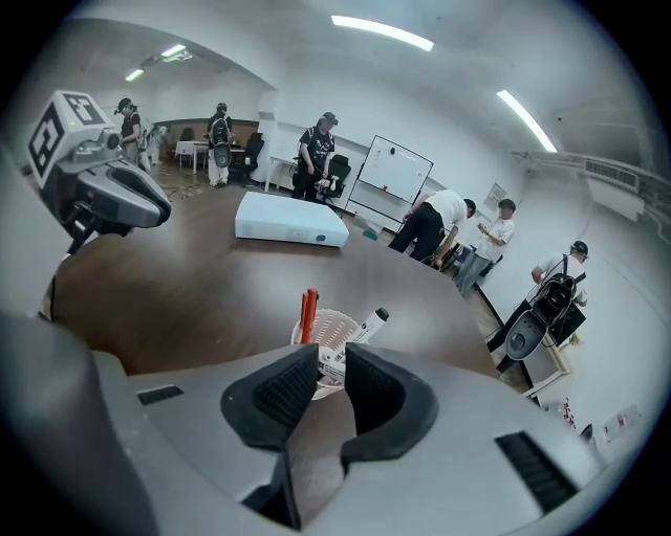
Find the round brown table. Give the pixel, then the depth in inches. Write missing for anything that's not in the picture. Answer: (188, 294), 8.6 inches
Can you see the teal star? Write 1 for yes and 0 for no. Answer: 0
pen holder visible? Write 1 for yes and 0 for no. Answer: 1
distance from camera to the point at (475, 250) (inches)? Answer: 75.6 inches
